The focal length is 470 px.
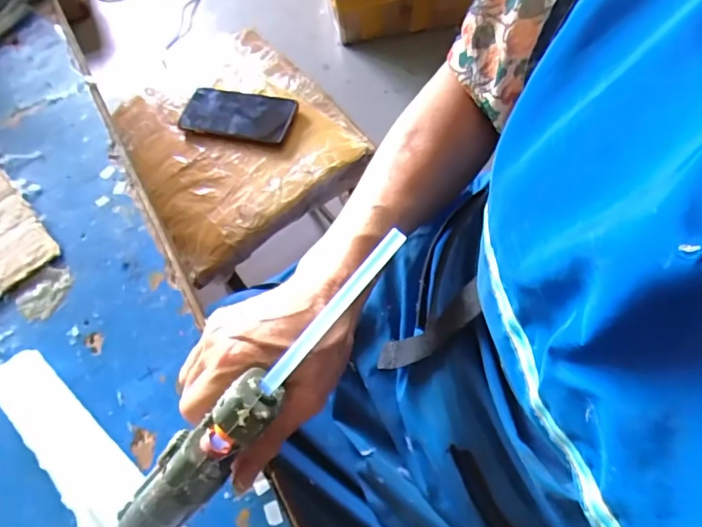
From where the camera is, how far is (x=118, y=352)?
1.069ft

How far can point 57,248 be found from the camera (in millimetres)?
363

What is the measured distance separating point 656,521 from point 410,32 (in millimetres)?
1391

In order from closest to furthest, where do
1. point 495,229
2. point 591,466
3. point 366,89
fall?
point 591,466
point 495,229
point 366,89

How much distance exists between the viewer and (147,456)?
0.294 meters

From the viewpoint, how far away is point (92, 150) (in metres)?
0.410

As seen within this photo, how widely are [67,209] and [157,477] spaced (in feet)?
0.851

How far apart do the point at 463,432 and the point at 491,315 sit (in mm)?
95

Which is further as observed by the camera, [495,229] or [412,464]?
[412,464]

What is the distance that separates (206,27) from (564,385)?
1.558 meters

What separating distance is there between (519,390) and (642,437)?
2.67 inches

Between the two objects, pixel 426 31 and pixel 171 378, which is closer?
pixel 171 378

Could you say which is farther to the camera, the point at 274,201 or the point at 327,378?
the point at 274,201

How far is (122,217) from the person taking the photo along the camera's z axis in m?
0.375

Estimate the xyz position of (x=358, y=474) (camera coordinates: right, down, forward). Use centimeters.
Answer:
(0.6, 17.1, 38.2)

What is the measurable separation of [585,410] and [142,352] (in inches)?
10.78

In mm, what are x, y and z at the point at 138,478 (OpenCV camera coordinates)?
(-125, 127, 277)

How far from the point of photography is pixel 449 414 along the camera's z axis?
311mm

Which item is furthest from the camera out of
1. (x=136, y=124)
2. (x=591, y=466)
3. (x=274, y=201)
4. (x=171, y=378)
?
(x=136, y=124)

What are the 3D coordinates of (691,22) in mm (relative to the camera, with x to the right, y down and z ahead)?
(115, -81, 158)

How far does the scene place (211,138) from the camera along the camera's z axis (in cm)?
67.9

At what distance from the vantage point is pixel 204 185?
0.660 m

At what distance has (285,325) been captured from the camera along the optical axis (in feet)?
0.836
